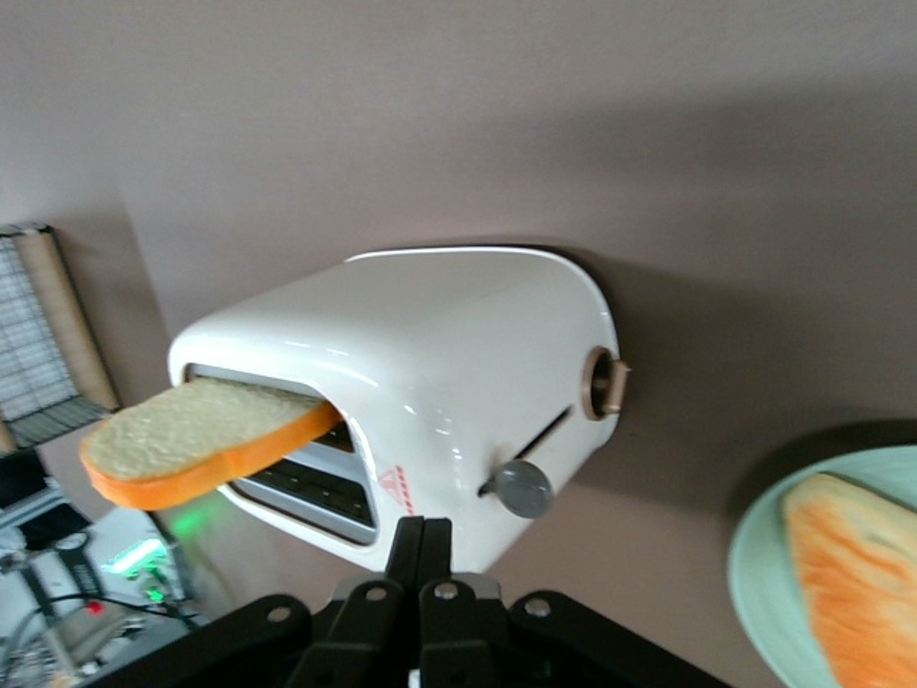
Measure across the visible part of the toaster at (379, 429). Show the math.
Physical size ≈ 25.7 cm
Opposite edges: (222, 493), (616, 334)
Size in the image = √((616 − 222)² + (493 − 334)²) = 425 px
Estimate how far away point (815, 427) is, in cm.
27.6
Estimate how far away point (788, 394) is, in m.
0.28
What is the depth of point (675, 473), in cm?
33.4
